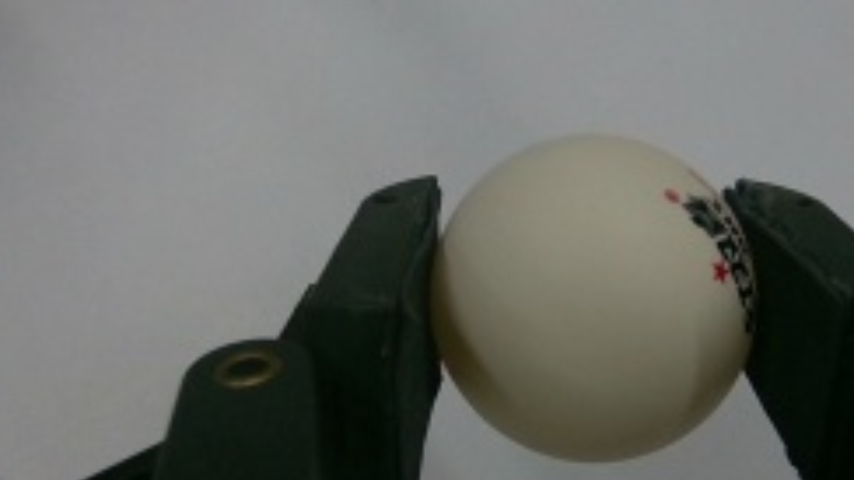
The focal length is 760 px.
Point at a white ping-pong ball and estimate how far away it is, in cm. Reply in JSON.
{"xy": [589, 299], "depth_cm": 7.3}
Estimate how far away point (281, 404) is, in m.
0.061
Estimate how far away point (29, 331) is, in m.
0.171
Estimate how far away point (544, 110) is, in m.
0.216
